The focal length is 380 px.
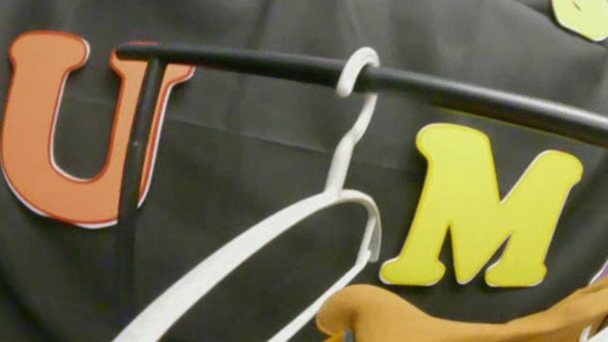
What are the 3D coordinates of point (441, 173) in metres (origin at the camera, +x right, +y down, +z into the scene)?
(0.191, 0.004, 0.493)

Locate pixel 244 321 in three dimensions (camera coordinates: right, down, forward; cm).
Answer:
(-9.5, 24.6, 49.6)

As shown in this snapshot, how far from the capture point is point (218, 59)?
218mm

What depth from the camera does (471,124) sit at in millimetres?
500

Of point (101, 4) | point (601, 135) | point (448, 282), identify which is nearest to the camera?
point (601, 135)

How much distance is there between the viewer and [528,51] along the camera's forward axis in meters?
0.501

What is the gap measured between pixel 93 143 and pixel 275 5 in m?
0.326

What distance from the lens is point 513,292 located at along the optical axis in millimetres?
560

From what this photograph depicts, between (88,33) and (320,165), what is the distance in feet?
1.311

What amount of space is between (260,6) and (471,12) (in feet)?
1.044

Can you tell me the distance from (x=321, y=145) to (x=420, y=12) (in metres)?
0.265

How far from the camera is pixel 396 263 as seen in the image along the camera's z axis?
0.514 m

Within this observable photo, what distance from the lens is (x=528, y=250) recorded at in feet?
1.777

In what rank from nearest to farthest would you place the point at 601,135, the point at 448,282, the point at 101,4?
the point at 601,135
the point at 101,4
the point at 448,282

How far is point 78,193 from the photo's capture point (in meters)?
0.462

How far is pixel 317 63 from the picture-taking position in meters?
0.188

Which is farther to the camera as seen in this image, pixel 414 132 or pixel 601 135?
pixel 414 132

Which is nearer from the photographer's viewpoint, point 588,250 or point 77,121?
point 77,121

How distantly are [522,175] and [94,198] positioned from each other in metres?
0.648

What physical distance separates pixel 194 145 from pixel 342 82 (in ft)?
1.107

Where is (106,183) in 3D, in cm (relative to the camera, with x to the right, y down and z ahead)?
(-27.7, 1.9, 46.4)

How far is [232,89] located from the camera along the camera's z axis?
466 millimetres

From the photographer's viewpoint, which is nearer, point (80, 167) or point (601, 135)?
point (601, 135)
